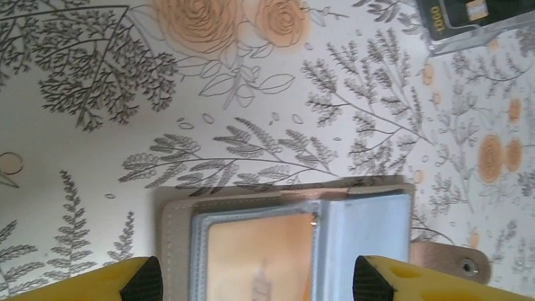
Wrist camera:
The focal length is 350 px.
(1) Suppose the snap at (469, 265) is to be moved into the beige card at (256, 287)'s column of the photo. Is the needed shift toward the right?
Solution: No
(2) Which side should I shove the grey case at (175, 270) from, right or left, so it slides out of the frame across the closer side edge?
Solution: Right
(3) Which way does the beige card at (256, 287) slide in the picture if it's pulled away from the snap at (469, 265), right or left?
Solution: Left
